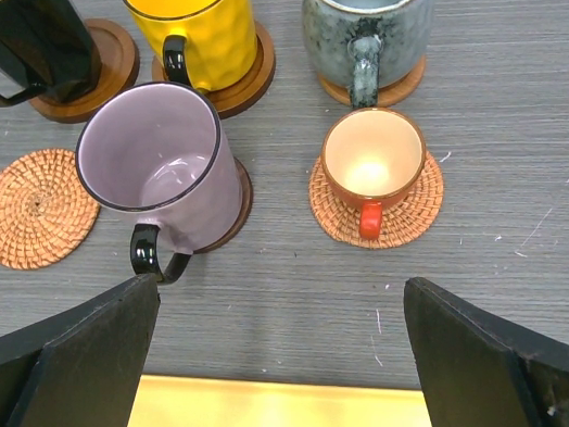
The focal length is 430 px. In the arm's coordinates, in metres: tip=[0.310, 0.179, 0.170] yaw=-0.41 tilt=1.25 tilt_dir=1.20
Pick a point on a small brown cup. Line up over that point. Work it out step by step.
Small brown cup: at (374, 148)
Spot straight below the gripper: (312, 342)
Error right in the picture ~ 0.047 m
Error up in the picture ~ 0.112 m
Picture right, in the arm's axes = (cos(yaw), sin(yaw)) = (cos(-0.41), sin(-0.41)) = (0.917, -0.399)
Picture up, in the arm's axes = (-sin(yaw), cos(yaw)) = (0.399, 0.917)
Move = error right * picture right + error up * picture up = 0.047 * (0.917, -0.399) + 0.112 * (0.399, 0.917) = (0.088, 0.084) m
Target = tip + move = (0.310, 0.179) + (0.088, 0.084) = (0.398, 0.263) m
Distance to move = sqrt(0.088**2 + 0.084**2) = 0.122 m
Lined up before the move (within 0.02 m)? 0.122 >= 0.02, so no
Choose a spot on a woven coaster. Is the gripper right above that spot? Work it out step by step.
Woven coaster: at (36, 215)
Spot straight below the gripper: (312, 342)
Error right in the picture ~ -0.222 m
Error up in the picture ~ 0.103 m
Picture right, in the arm's axes = (cos(yaw), sin(yaw)) = (cos(-0.41), sin(-0.41)) = (0.917, -0.399)
Picture up, in the arm's axes = (-sin(yaw), cos(yaw)) = (0.399, 0.917)
Move = error right * picture right + error up * picture up = -0.222 * (0.917, -0.399) + 0.103 * (0.399, 0.917) = (-0.162, 0.183) m
Target = tip + move = (0.310, 0.179) + (-0.162, 0.183) = (0.148, 0.362) m
Distance to move = sqrt((-0.162)**2 + 0.183**2) = 0.244 m
Lined up (within 0.02 m)? 0.244 >= 0.02, so no
